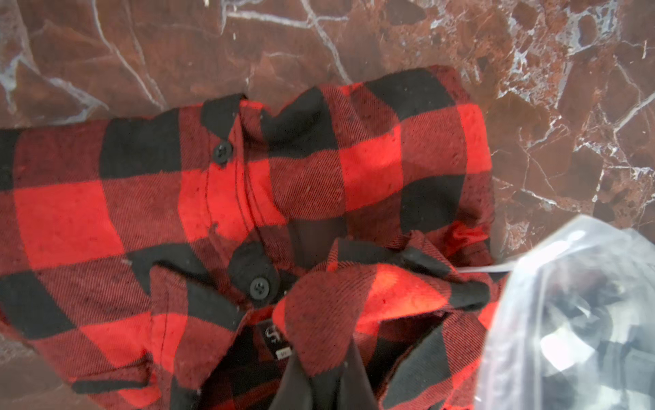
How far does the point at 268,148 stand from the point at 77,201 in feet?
0.329

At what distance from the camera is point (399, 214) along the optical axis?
133mm

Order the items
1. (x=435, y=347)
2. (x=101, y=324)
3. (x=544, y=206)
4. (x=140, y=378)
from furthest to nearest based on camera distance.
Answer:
(x=544, y=206), (x=140, y=378), (x=101, y=324), (x=435, y=347)

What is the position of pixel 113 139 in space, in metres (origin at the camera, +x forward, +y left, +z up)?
(0.122, 0.113, 0.032)

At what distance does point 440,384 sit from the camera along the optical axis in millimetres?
114

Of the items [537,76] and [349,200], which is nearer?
[349,200]

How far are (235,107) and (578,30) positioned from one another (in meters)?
0.250

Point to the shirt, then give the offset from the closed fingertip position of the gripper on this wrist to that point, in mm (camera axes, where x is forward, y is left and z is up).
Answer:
[319,171], offset (22, 3, 66)

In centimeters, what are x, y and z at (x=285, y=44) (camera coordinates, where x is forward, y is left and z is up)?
(14.4, 2.5, 9.3)

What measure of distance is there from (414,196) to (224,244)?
0.111 meters

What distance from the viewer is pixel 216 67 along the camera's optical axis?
0.142 metres

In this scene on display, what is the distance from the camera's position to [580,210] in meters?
0.211

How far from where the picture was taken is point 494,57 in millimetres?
165

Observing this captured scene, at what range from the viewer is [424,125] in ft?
0.380

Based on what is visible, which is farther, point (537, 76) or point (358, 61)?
point (537, 76)

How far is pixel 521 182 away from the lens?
19.4 cm

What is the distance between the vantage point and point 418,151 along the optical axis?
0.120m

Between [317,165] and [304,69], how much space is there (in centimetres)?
7.2
